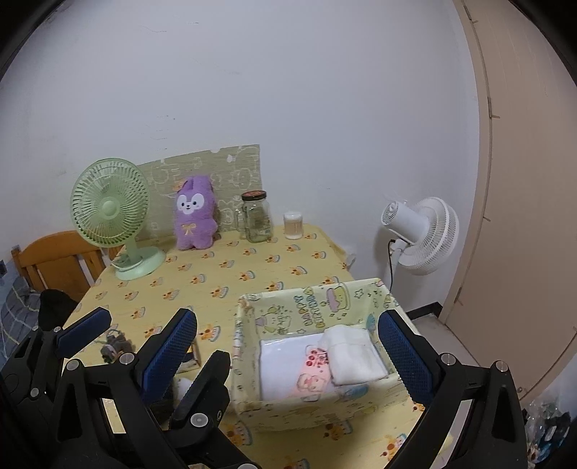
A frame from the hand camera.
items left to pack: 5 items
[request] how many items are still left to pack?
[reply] there are 5 items left to pack.
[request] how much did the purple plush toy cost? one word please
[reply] unknown
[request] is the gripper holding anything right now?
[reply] no, the black grippers don't appear to be holding anything.
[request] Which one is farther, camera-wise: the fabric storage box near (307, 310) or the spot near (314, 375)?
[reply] the fabric storage box
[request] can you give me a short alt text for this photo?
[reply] robot arms over a table with a patterned bin
